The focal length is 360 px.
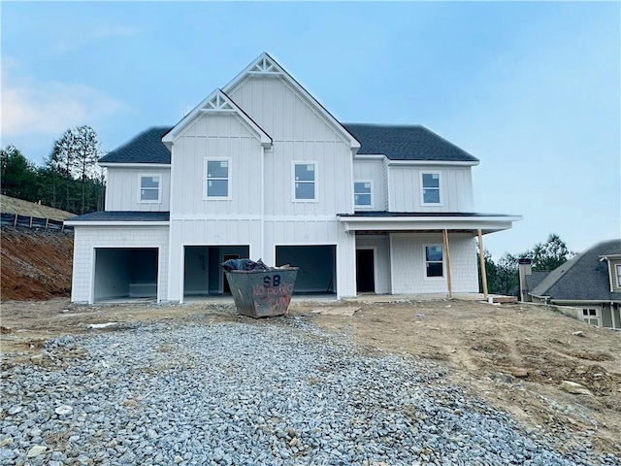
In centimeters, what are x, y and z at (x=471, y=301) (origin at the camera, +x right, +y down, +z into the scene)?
(581, 247, 1292)

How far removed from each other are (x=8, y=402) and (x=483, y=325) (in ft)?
29.5

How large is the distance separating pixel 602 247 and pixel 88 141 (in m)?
46.4

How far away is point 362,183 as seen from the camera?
16.3 meters

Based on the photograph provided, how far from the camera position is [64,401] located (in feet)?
11.8

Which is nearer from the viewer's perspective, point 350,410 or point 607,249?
point 350,410

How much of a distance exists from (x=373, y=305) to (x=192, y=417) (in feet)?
30.8

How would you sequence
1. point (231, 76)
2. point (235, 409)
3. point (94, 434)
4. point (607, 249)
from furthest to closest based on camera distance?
point (607, 249)
point (231, 76)
point (235, 409)
point (94, 434)

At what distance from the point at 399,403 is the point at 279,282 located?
17.3ft

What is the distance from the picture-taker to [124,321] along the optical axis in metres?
8.72

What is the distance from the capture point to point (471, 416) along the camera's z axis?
3820 millimetres

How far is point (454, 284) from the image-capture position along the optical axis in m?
15.5

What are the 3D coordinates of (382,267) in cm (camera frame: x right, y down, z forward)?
(319, 152, 1575)

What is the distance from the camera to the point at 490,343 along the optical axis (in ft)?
23.9

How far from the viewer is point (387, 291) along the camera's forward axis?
15.5m

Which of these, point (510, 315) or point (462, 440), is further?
point (510, 315)

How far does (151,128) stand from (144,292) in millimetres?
9162

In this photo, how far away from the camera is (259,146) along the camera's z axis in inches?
520

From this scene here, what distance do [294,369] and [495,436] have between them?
2.55m

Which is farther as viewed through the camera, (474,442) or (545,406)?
(545,406)

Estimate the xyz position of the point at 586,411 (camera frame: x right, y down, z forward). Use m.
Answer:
(3.31, 2.13, 4.28)

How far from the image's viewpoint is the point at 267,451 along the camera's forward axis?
3012mm

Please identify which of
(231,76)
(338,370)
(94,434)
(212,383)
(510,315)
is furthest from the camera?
(231,76)
